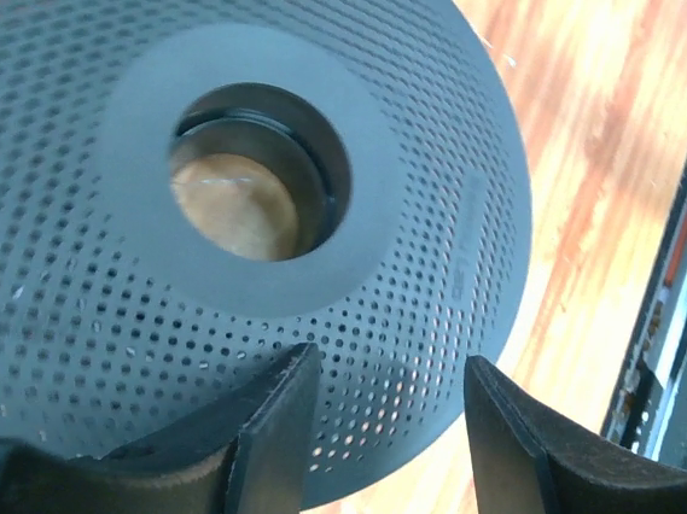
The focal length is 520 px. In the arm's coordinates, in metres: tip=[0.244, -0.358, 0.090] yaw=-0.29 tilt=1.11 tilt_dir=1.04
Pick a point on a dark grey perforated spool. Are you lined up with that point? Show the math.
Dark grey perforated spool: pixel (57, 331)
Where the gripper would land if it went straight down: (374, 361)
Error right in the picture ≈ -0.082 m
Error up in the picture ≈ 0.004 m
Picture right, in the arm's axes = (cos(yaw), sin(yaw)) = (cos(-0.29), sin(-0.29)) = (0.958, -0.286)
Picture up, in the arm's axes = (-sin(yaw), cos(yaw)) = (0.286, 0.958)
Move = error right × picture right + error up × picture up = -0.082 × (0.958, -0.286) + 0.004 × (0.286, 0.958) = (-0.077, 0.027) m
New position = tip + move = (0.244, -0.358) + (-0.077, 0.027) = (0.167, -0.331) m
Length of the move = √((-0.077)² + 0.027²) = 0.082 m
Lined up (within 0.02 m)? 0.082 ≥ 0.02, so no
